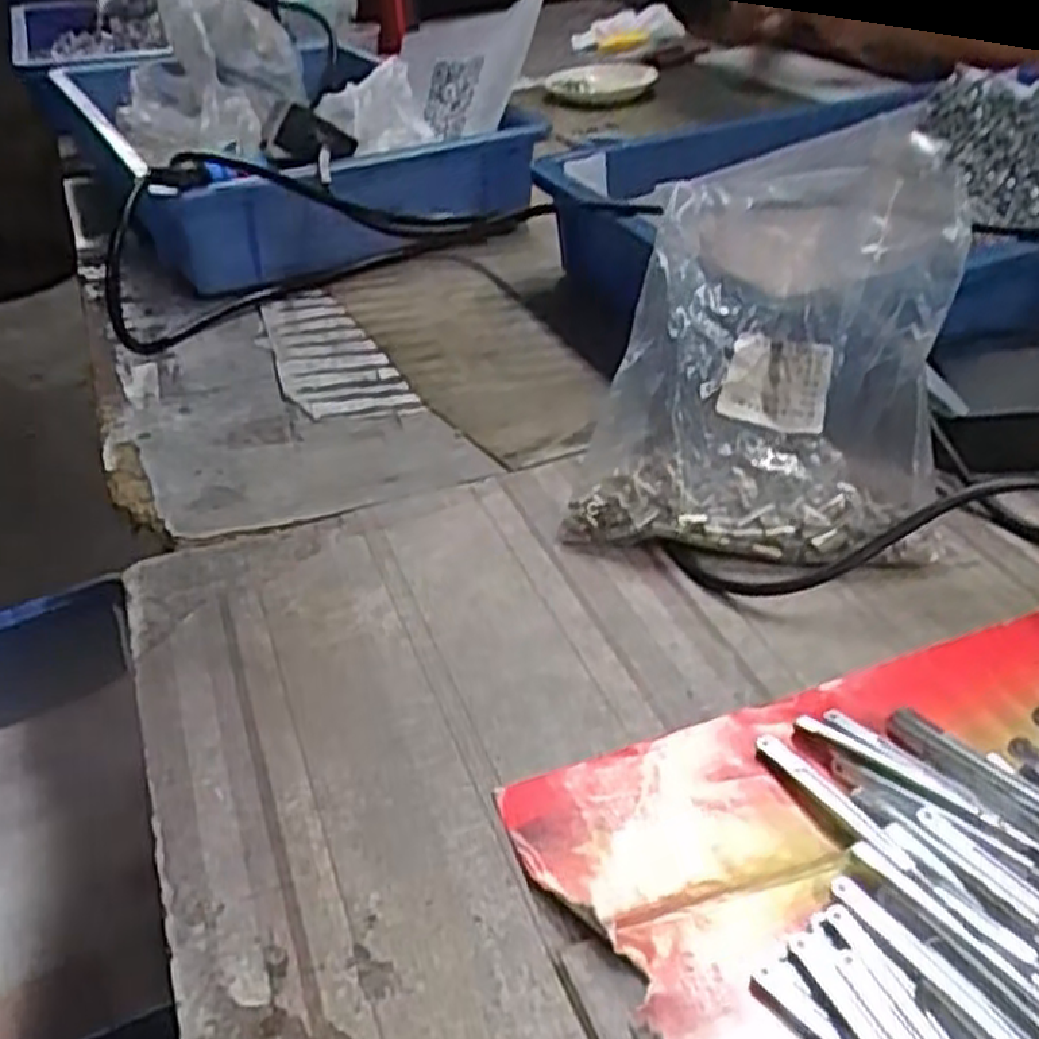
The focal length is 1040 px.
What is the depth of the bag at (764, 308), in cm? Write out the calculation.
Endpoints: (811, 138), (808, 566)
Real span ≈ 19.0 cm
Span in pixels = sqrt((811 - 808)^2 + (566 - 138)^2) = 428 px
Depth = focal length * real span / span in pixels = 1040 * 19.0 / 428 = 46.2 cm
